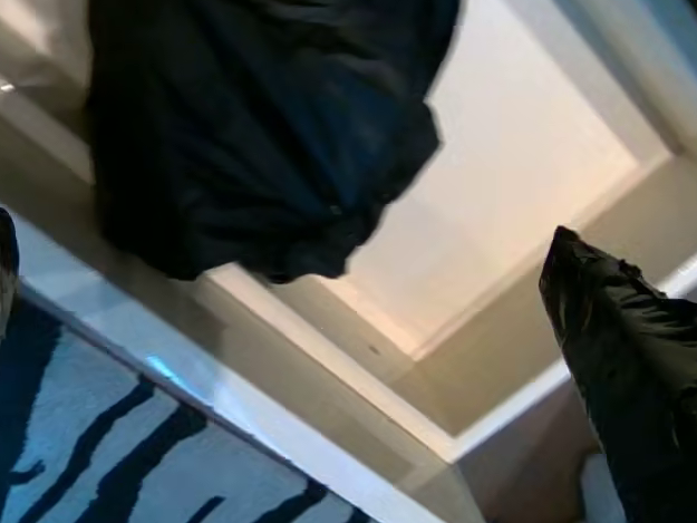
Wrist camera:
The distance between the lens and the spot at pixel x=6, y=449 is 69.1 centimetres.
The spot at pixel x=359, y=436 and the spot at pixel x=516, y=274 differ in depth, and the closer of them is the spot at pixel x=359, y=436.
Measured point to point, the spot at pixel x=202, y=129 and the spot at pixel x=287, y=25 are 4.9 centimetres apart.
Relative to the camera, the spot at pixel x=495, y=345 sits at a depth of 39.6 centimetres.
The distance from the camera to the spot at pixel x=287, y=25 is 26.2 centimetres.
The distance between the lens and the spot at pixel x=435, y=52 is 29.1 centimetres.
